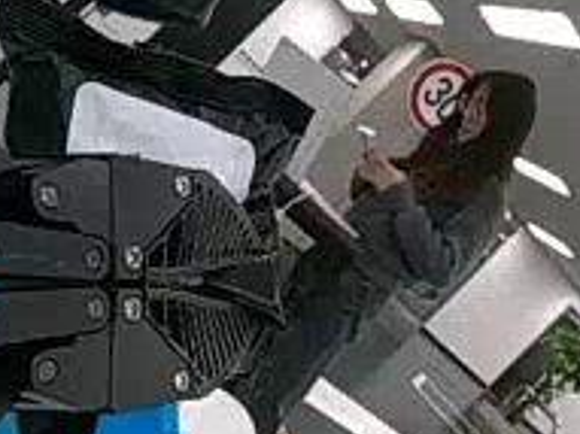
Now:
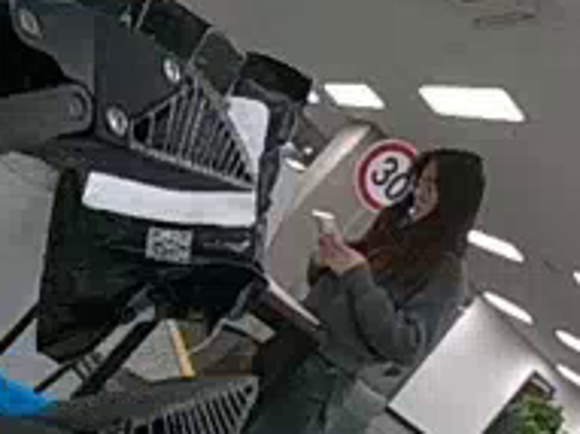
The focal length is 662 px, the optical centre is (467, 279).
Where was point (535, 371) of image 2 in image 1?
[571, 306]
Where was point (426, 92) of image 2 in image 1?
[487, 11]
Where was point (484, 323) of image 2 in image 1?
[525, 254]
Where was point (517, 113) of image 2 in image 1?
[578, 40]
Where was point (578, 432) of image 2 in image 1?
out of view
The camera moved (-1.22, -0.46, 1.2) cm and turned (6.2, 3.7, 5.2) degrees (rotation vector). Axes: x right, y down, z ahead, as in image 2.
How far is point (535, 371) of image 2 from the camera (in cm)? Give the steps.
In image 1: (571, 306)
Lens distortion: small
With the camera's turn undone = (571, 306) rotated by (-6.2, -3.7, -5.2) degrees = (534, 370)
Disparity in x = 534 − 535 = -1 px, too small to triangulate
Estimated depth ≈ 740.7 cm
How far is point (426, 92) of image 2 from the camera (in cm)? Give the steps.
In image 1: (487, 11)
Lens distortion: small
With the camera's turn undone = (487, 11) rotated by (-6.2, -3.7, -5.2) degrees = (424, 92)
Disparity in x = 424 − 426 = -2 px, too small to triangulate
Estimated depth ≈ 486.3 cm
